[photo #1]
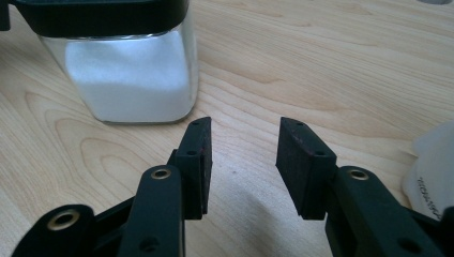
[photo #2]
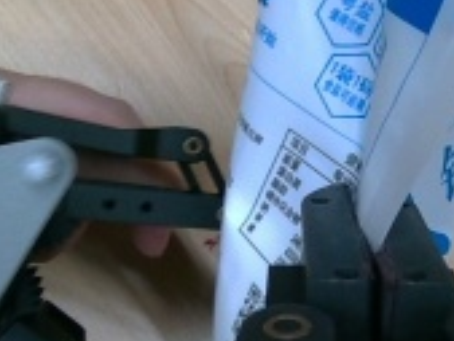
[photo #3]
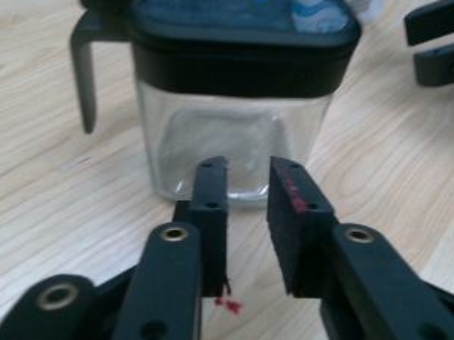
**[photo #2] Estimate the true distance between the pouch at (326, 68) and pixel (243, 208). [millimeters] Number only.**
43

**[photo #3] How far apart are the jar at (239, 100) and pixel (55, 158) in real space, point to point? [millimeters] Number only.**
113

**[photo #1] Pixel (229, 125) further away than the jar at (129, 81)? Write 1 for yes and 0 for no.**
1

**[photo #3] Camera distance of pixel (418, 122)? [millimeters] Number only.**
210

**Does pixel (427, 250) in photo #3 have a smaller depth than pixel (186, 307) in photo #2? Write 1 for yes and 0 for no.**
1

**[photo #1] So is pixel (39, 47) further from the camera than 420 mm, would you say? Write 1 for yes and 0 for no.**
0

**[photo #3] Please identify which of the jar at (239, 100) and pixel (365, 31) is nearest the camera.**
jar at (239, 100)

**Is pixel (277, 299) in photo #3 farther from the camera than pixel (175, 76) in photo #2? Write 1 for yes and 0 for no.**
0

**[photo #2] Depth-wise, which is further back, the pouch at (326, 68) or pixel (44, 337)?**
pixel (44, 337)

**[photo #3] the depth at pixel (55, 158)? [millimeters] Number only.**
168

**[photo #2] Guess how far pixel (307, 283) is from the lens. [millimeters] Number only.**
79

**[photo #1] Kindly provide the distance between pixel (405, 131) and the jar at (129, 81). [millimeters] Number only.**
177

